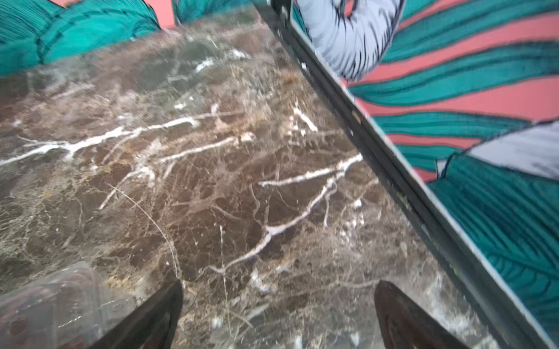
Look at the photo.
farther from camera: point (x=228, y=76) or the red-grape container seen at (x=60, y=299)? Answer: Point (x=228, y=76) is the farther one.
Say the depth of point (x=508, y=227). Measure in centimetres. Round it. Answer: Its depth is about 20 cm.
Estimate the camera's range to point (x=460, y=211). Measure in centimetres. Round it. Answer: Roughly 23 cm.
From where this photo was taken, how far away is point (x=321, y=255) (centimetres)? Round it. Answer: It's roughly 18 cm from the lens.
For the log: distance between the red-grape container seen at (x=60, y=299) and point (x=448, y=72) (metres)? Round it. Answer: About 0.40 m, straight-line.
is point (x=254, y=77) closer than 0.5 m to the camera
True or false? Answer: True.
